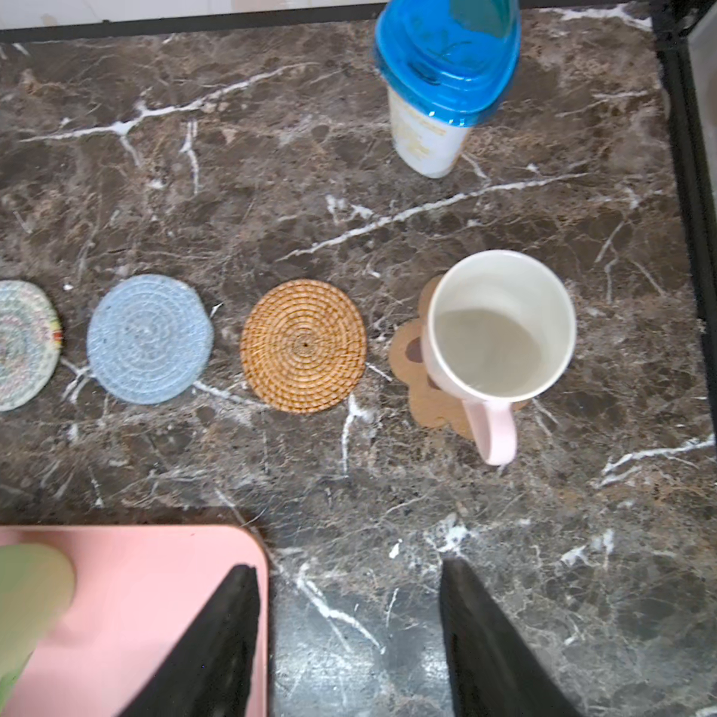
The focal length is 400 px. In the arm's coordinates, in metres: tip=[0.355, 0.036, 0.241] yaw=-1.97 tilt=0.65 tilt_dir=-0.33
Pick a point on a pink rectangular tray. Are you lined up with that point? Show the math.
Pink rectangular tray: pixel (149, 571)
Spot straight below the gripper: (365, 483)
Error right in the picture ≈ -0.171 m
Error up in the picture ≈ -0.065 m
Picture right, in the arm's axes = (cos(yaw), sin(yaw)) = (cos(-1.97), sin(-1.97)) = (-0.389, -0.921)
Picture up, in the arm's axes = (-sin(yaw), cos(yaw)) = (0.921, -0.389)
Move = error right × picture right + error up × picture up = -0.171 × (-0.389, -0.921) + (-0.065) × (0.921, -0.389) = (0.007, 0.183) m
Target = tip + move = (0.355, 0.036) + (0.007, 0.183) = (0.362, 0.219) m
Distance to move = √(0.007² + 0.183²) = 0.183 m
Lined up (within 0.02 m)? 0.183 ≥ 0.02, so no
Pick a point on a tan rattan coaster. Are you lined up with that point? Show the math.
Tan rattan coaster: pixel (304, 332)
Spot straight below the gripper: (365, 483)
Error right in the picture ≈ -0.051 m
Error up in the picture ≈ 0.114 m
Picture right, in the arm's axes = (cos(yaw), sin(yaw)) = (cos(-1.97), sin(-1.97)) = (-0.389, -0.921)
Picture up, in the arm's axes = (-sin(yaw), cos(yaw)) = (0.921, -0.389)
Move = error right × picture right + error up × picture up = -0.051 × (-0.389, -0.921) + 0.114 × (0.921, -0.389) = (0.125, 0.003) m
Target = tip + move = (0.355, 0.036) + (0.125, 0.003) = (0.480, 0.039) m
Distance to move = √(0.125² + 0.003²) = 0.125 m
Lined up (within 0.02 m)? 0.125 ≥ 0.02, so no
